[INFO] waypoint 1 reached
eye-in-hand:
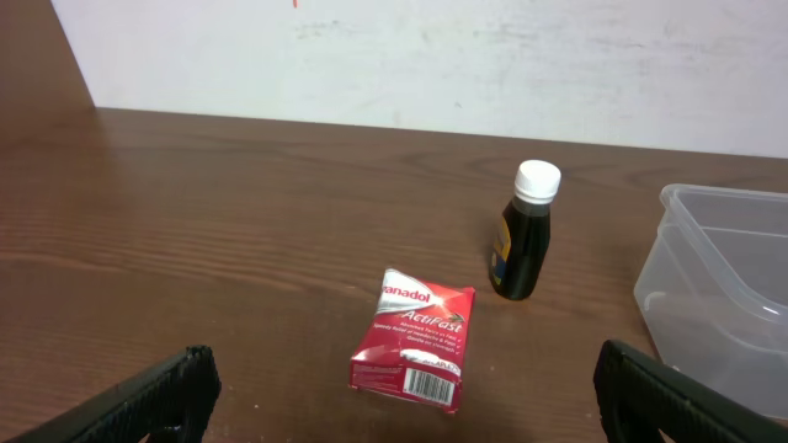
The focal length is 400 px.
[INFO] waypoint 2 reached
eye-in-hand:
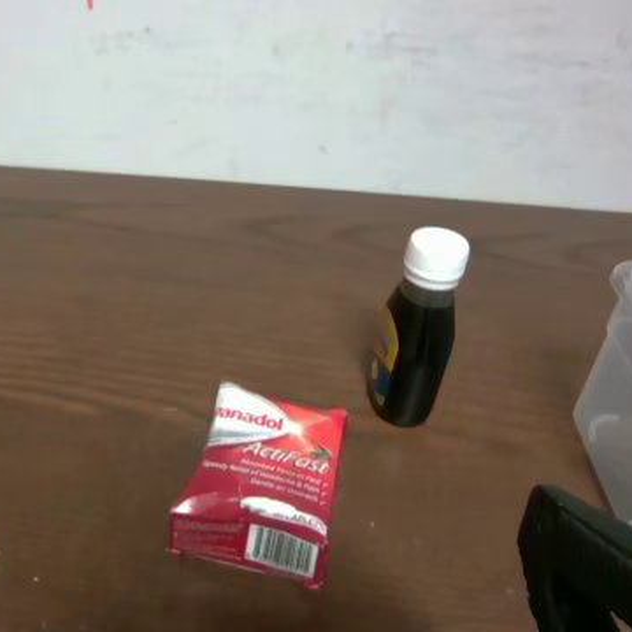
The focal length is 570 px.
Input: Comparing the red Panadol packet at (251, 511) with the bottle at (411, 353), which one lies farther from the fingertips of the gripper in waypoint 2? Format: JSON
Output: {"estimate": "bottle"}
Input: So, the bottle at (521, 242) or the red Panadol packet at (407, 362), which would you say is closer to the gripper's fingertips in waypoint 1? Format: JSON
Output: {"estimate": "red Panadol packet"}
